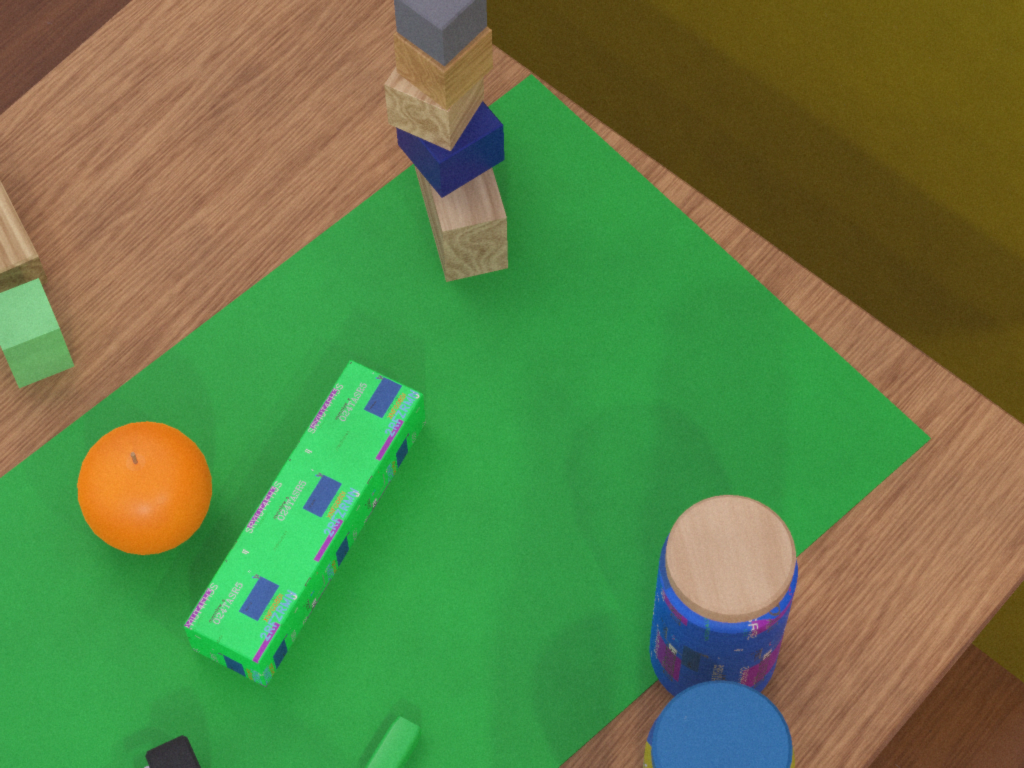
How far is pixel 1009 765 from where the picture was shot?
197.6 cm

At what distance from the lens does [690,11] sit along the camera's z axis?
159.9cm

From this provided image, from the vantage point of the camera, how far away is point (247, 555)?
124.3cm

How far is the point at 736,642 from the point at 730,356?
0.239 metres

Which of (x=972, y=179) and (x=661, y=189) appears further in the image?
(x=972, y=179)

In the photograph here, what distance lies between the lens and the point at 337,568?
4.193 feet

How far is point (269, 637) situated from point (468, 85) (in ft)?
1.021

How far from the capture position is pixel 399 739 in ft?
4.009

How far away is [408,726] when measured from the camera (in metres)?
1.225

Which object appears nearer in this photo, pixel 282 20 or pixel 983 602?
pixel 983 602

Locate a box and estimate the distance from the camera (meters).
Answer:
(306,523), 1.251 meters

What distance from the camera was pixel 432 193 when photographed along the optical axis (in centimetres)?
132.0

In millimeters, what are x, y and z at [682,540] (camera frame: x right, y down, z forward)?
(82, 76, 1133)

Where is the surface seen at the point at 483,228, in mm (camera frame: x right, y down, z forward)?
(-16, -87, 1316)

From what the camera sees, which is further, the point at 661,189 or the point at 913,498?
the point at 661,189

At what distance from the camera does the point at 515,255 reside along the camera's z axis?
1.367 m

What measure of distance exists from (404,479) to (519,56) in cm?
61.0

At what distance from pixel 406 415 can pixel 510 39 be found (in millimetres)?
610
